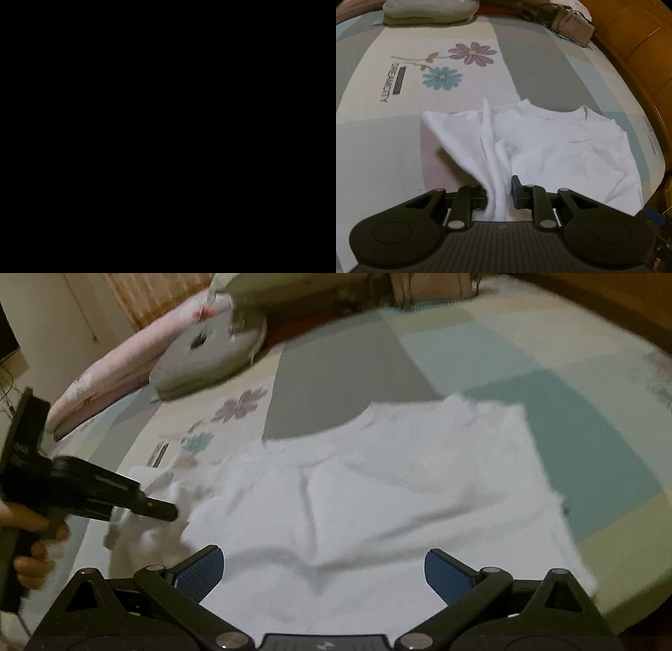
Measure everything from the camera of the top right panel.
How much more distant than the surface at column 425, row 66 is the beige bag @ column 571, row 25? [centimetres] 25.6
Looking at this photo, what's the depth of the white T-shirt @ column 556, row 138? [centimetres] 24.6
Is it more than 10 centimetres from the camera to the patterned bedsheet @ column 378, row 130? Yep
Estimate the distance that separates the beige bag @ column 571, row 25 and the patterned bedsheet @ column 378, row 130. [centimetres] 78.2
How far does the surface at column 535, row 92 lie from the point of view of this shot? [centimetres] 30.1
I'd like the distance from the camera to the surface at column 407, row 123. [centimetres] 19.5
